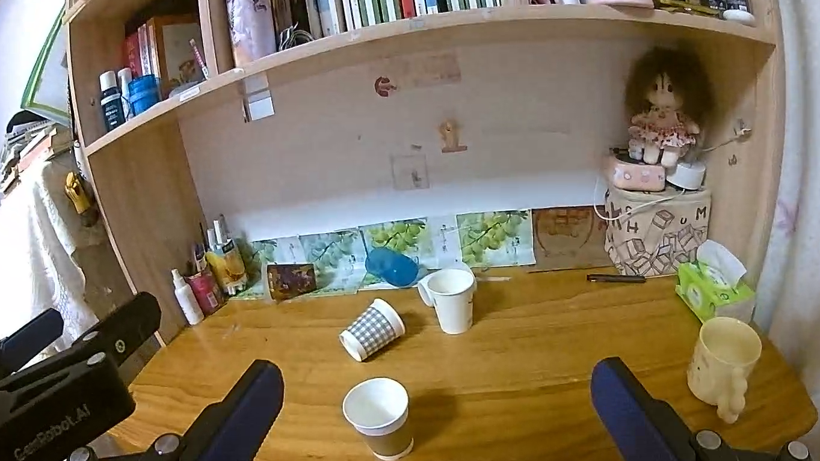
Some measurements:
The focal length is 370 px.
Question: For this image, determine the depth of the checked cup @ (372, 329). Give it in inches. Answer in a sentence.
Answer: The checked cup @ (372, 329) lies at roughly 21.5 in from the camera.

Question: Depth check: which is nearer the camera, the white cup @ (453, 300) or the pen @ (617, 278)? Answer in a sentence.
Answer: Of the pen @ (617, 278) and the white cup @ (453, 300), the one nearer the lens is the white cup.

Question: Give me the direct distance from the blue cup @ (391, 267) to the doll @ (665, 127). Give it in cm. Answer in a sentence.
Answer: The segment joining the blue cup @ (391, 267) and the doll @ (665, 127) has a length of 58.3 cm.

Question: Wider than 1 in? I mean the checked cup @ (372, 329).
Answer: Yes

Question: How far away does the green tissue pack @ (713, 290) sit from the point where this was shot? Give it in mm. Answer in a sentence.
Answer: The green tissue pack @ (713, 290) lies at roughly 457 mm from the camera.

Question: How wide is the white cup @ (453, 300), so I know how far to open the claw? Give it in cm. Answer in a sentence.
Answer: The white cup @ (453, 300) is roughly 7.6 cm across.

